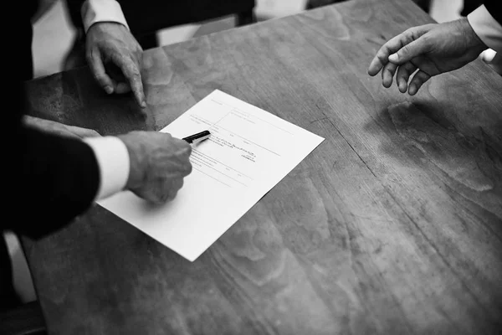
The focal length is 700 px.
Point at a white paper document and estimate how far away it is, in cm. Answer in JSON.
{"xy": [218, 172], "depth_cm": 102.2}
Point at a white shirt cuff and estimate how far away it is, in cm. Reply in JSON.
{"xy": [110, 164], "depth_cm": 90.9}
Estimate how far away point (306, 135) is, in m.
1.07
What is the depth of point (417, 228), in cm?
94.0
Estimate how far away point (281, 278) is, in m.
0.90
